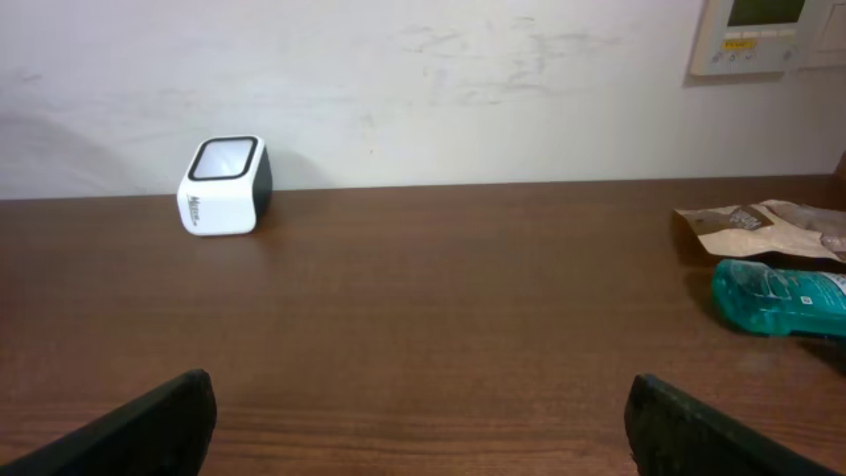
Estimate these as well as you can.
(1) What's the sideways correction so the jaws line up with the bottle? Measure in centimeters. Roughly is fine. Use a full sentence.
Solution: The lateral shift required before the jaws line up with the bottle is 27 centimeters to the right.
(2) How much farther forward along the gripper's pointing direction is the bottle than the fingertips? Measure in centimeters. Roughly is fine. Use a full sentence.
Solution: Looking down the gripper's axis, the fingertips are behind the bottle by 20 centimeters.
